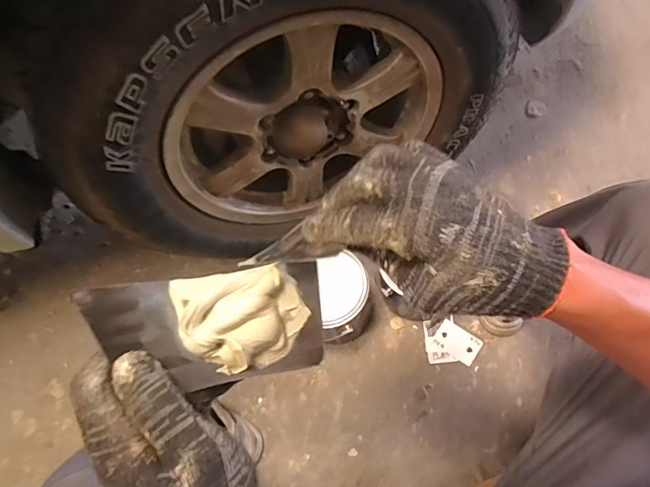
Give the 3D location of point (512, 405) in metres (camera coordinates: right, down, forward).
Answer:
(0.335, 0.290, 0.800)

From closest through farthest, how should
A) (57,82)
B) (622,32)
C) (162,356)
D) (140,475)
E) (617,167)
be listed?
1. (140,475)
2. (162,356)
3. (57,82)
4. (617,167)
5. (622,32)

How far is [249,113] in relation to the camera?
25.11 inches

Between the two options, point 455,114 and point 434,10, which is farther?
point 455,114

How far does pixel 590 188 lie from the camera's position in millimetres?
980

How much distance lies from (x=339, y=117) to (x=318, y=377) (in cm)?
47.8

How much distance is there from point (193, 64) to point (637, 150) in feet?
3.210

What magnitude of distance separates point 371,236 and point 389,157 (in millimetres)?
54

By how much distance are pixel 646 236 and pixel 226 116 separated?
51.5 cm

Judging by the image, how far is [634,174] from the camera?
0.974 meters

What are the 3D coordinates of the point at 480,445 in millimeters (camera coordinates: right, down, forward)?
(267, 346, 772)

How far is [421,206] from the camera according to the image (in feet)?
0.823

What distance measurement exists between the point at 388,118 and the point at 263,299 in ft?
1.953

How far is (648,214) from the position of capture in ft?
1.429

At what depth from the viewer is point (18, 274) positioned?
1039 mm

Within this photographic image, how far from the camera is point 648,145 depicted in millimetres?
993

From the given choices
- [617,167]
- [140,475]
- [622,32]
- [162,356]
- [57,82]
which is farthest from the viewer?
[622,32]

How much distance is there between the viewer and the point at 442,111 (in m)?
0.746

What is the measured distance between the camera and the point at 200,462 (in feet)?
0.771

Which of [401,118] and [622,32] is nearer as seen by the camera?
[401,118]

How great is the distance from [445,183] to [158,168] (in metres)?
0.485

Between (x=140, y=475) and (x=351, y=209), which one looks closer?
(x=140, y=475)

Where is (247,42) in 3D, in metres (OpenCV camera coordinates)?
(-0.086, -0.226, 0.525)
